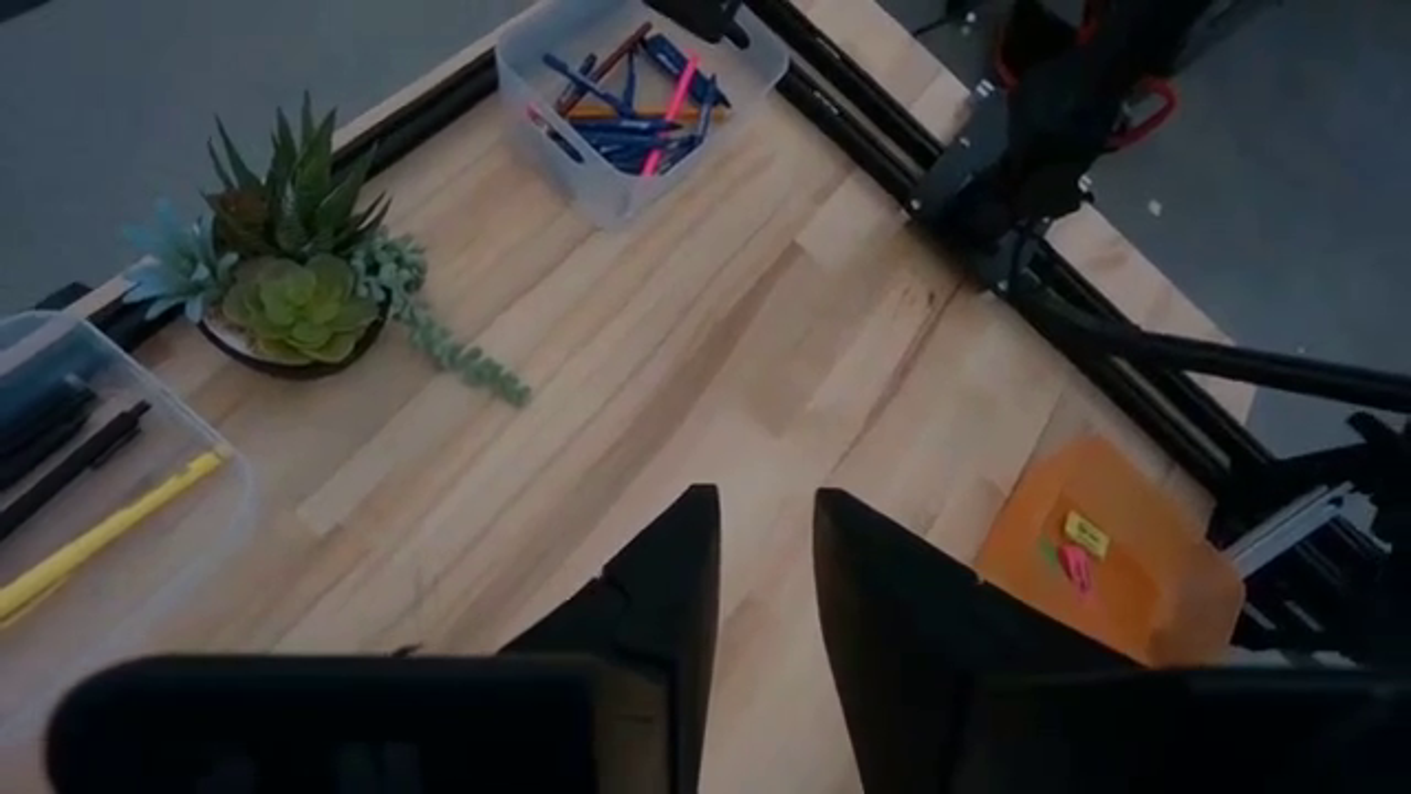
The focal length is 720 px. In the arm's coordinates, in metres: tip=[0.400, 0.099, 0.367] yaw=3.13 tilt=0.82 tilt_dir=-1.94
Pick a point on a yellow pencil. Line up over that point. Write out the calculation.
Yellow pencil: at (60, 565)
Spot straight below the gripper: (516, 662)
Offset right in the image ≈ -0.233 m
Offset up in the image ≈ 0.041 m
Image right, in the arm's axes = (cos(yaw), sin(yaw)) = (cos(3.13), sin(3.13)) = (-1.000, 0.012)
Image up, in the arm's axes = (-sin(yaw), cos(yaw)) = (-0.012, -1.000)
Move = offset right × image right + offset up × image up = -0.233 × (-1.000, 0.012) + 0.041 × (-0.012, -1.000) = (0.233, -0.044) m
Target = tip + move = (0.400, 0.099) + (0.233, -0.044) = (0.633, 0.055) m
Distance to move = √(0.233² + (-0.044)²) = 0.237 m
Lined up before the move (within 0.02 m)? 0.237 ≥ 0.02, so no
